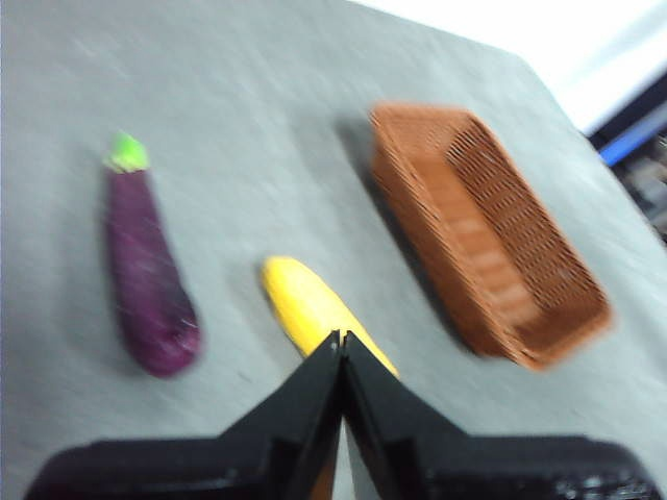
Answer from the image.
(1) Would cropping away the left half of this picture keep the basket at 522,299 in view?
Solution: yes
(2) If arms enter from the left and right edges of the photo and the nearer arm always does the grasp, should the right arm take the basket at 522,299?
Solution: yes
